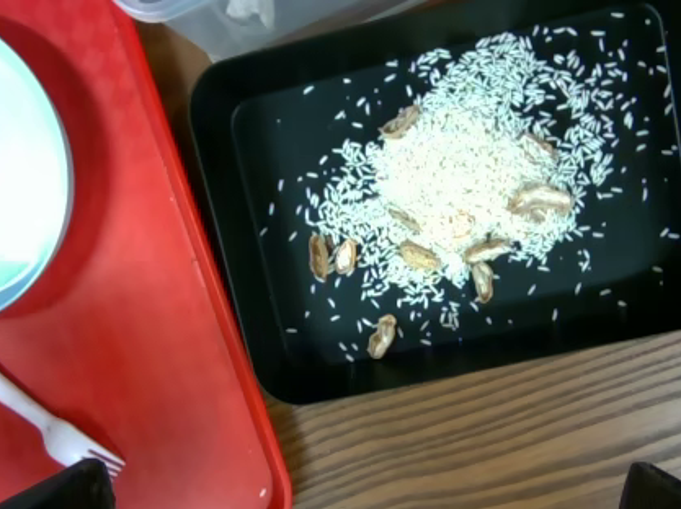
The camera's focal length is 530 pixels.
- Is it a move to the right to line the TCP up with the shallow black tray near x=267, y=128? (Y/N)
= N
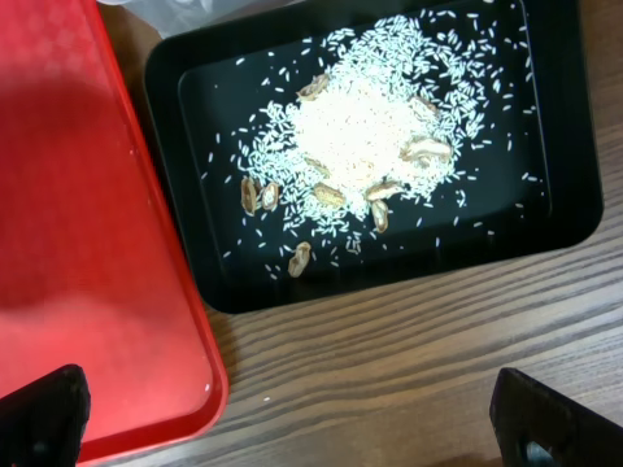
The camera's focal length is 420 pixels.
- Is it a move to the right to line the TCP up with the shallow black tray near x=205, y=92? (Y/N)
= N
